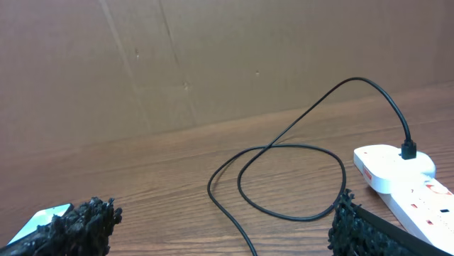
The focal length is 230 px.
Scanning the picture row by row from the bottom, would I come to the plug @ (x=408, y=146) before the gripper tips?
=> No.
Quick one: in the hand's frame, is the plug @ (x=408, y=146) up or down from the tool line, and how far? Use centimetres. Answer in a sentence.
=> The up/down move of the end effector in its own frame that lines it up with the plug @ (x=408, y=146) is 6.0 cm down.
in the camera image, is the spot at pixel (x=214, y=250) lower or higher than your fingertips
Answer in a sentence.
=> In the camera image, the spot at pixel (x=214, y=250) appears lower than the fingertips.
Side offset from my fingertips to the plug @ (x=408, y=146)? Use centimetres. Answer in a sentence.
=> To be in line with the plug @ (x=408, y=146), the fingertips should slide 21.4 cm right.
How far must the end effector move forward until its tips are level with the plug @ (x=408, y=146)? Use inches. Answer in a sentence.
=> Measured along the approach axis, the fingertips are short of the plug @ (x=408, y=146) by 6.4 in.
